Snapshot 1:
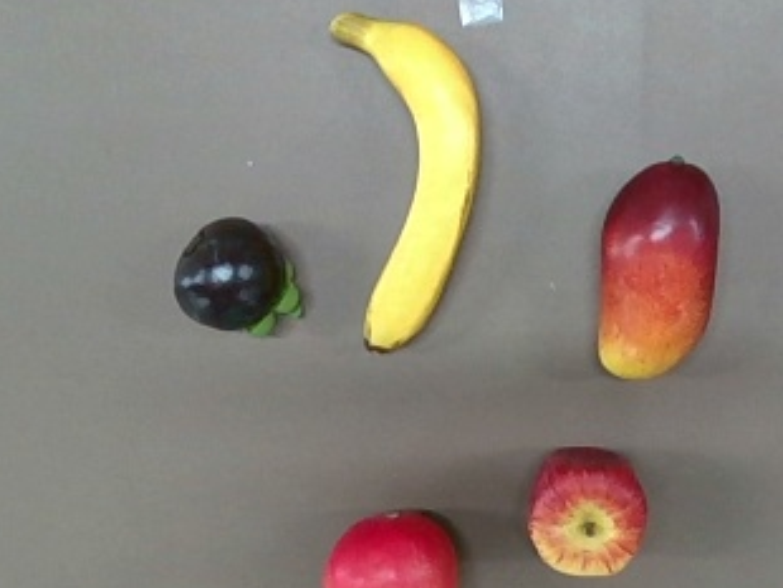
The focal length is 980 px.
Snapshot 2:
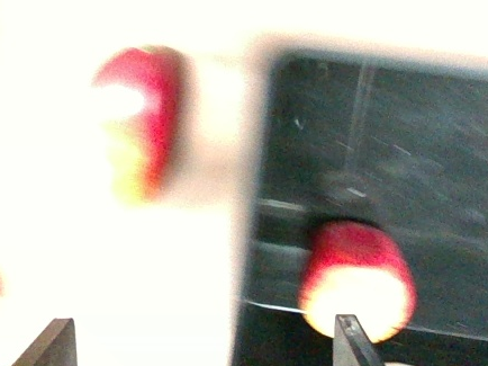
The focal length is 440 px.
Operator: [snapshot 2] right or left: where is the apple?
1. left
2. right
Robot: 1
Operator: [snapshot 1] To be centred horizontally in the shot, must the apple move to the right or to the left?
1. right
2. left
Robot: 2
